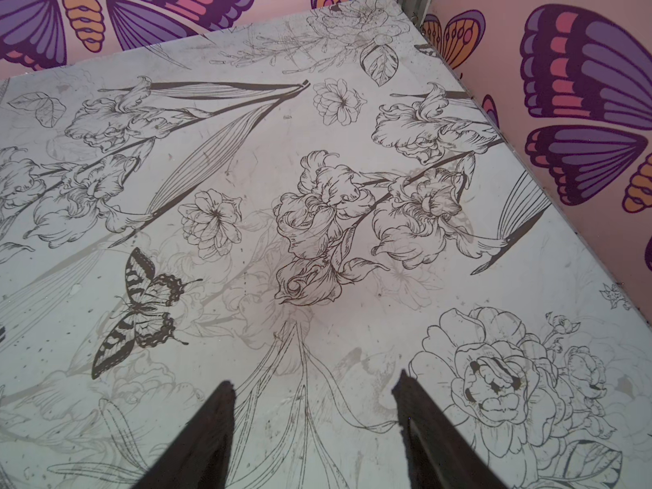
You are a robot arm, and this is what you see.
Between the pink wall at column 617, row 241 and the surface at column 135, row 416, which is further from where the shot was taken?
The pink wall at column 617, row 241

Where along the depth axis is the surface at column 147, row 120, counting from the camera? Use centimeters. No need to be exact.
27cm

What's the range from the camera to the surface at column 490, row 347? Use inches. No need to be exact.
8in

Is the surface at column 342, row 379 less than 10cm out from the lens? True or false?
False

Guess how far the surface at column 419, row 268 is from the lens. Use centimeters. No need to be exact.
23cm

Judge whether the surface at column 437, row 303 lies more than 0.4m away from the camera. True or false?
False

